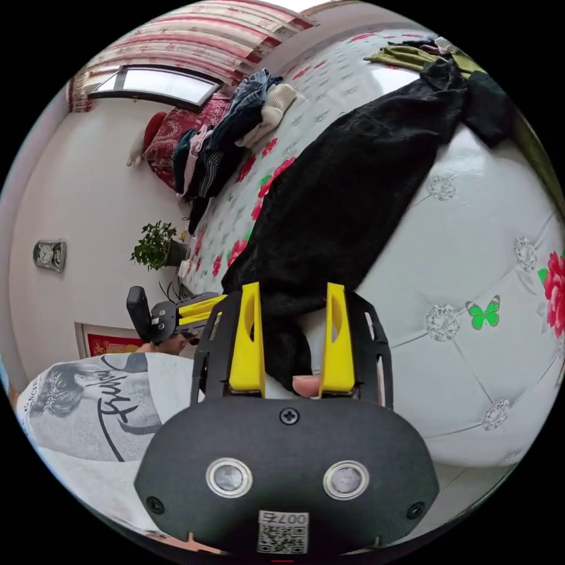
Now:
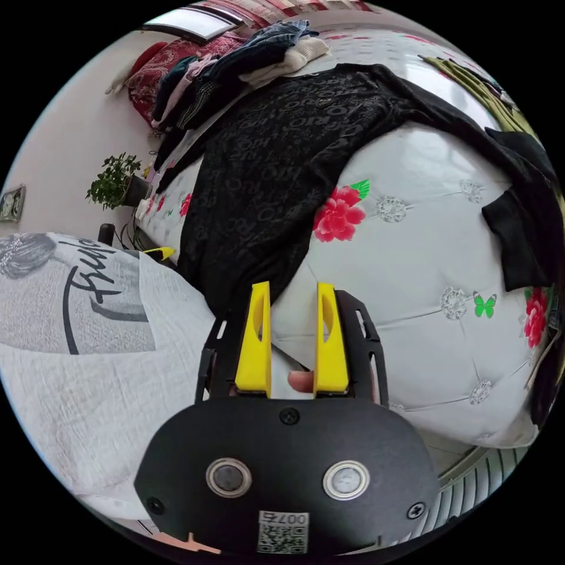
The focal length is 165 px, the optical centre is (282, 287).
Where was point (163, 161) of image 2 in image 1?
[195, 226]
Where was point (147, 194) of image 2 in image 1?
[186, 256]
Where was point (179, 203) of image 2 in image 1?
[212, 264]
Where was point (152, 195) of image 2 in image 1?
[191, 256]
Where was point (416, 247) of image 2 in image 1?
[391, 274]
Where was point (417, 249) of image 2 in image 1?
[392, 276]
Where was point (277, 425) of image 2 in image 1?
on the gripper
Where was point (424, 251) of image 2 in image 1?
[399, 276]
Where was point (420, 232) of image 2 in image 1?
[392, 257]
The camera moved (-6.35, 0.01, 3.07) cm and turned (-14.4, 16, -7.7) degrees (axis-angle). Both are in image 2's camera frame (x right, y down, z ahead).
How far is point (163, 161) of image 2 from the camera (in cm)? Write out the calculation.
Same point in image 1: (195, 226)
Lens distortion: too large to triangulate
Estimated depth ≈ 65.7 cm
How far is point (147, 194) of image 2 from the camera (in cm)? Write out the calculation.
Same point in image 1: (186, 256)
Lens distortion: too large to triangulate
Estimated depth ≈ 69.7 cm
